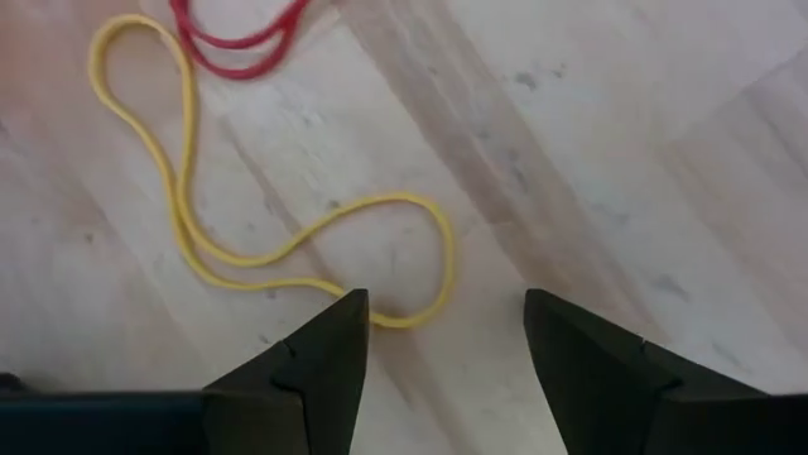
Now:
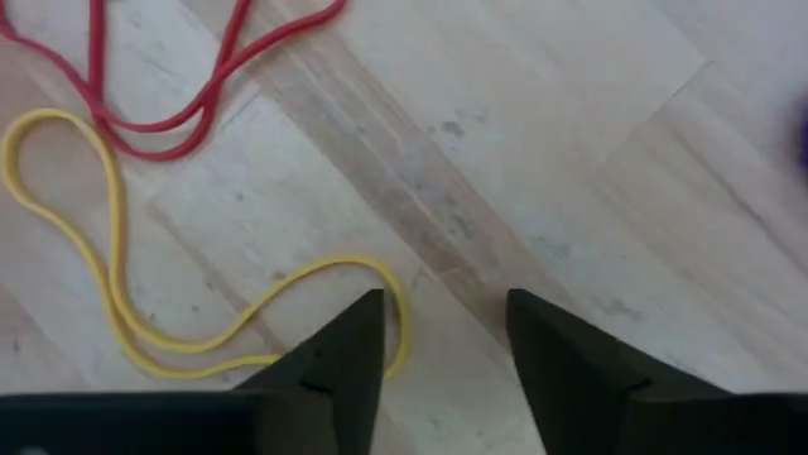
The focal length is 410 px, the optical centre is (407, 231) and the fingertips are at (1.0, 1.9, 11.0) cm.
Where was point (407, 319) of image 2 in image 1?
[452, 263]
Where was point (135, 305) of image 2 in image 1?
[197, 215]
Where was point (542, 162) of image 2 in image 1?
[612, 127]
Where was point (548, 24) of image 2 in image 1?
out of view
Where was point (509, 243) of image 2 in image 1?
[565, 204]
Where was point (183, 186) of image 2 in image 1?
[255, 106]
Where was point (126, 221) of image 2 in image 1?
[198, 134]
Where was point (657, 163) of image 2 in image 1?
[732, 144]
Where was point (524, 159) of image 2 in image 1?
[594, 122]
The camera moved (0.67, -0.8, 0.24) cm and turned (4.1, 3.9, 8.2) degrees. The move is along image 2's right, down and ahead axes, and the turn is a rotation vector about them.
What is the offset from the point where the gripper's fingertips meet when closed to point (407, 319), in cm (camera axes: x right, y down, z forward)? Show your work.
Match in image 1: (452, 263)
Lens distortion: small
Corrected for the turn = (452, 263) rotated by (-4.1, -3.9, -8.2) degrees = (430, 288)
Parallax in y = 288 - 319 = -31 px
Pixels from centre = 288 - 231 = 57 px
Depth = (focal length × move down - pixels from centre × move ahead) / parallax = (410 × (-0.8) - 57 × 0.24) / (-31) = (-328 - 13.68) / (-31) = -341.68 / (-31) = 11.0 cm
Right of the camera = (x - centre x) × depth / focal length = (407 - 407) × 11.0 / 410 = 0.0 cm
Down from the camera = (y - centre y) × depth / focal length = (319 - 231) × 11.0 / 410 = 2.4 cm
Offset = (right, down, depth) - fingertips = (0.0, 2.4, 11.0) - (1.0, 1.9, 11.0) = (-1.0, 0.5, 0.0) cm
Between the fingers? yes
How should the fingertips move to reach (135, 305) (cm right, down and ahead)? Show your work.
Match in image 1: (197, 215)
Lens distortion: small
Corrected for the turn = (197, 215) rotated by (-4.1, -3.9, -8.2) degrees = (162, 278)
Parallax in x = 162 - 135 = 27 px
Pixels from centre = 162 - 407 = -245 px
Depth = (focal length × move right - pixels from centre × move ahead) / parallax = (410 × 0.67 - (-245) × 0.24) / 27 = (274.7 - (-58.8)) / 27 = 333.5 / 27 = 12.4 cm
Right of the camera = (x - centre x) × depth / focal length = (135 - 407) × 12.4 / 410 = -8.2 cm
Down from the camera = (y - centre y) × depth / focal length = (305 - 231) × 12.4 / 410 = 2.2 cm
Offset = (right, down, depth) - fingertips = (-8.2, 2.2, 12.4) - (1.0, 1.9, 11.0) = (-9.2, 0.3, 1.4) cm
Between the fingers? no
